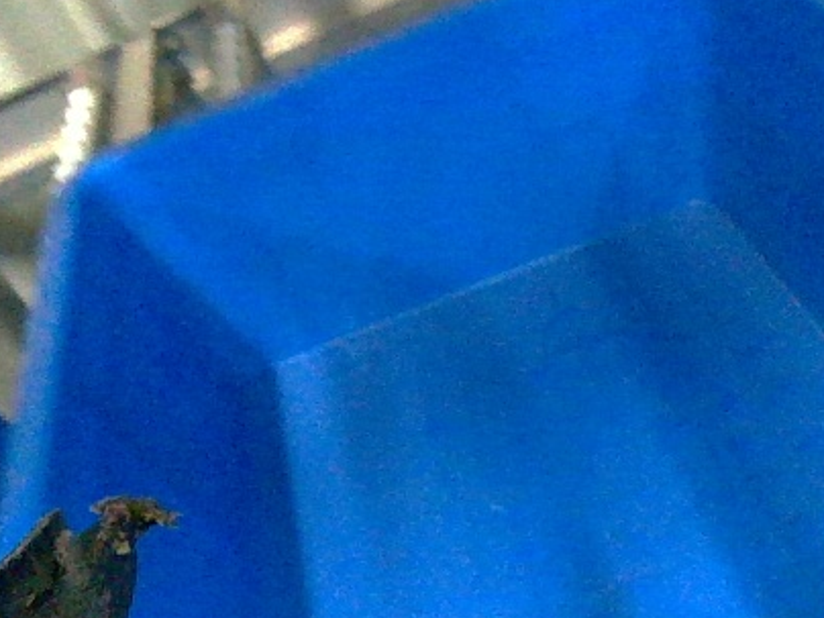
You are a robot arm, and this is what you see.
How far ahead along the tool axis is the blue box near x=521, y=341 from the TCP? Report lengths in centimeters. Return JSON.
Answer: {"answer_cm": 32.7}
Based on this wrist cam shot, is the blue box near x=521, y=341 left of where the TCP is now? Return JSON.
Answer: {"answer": false}
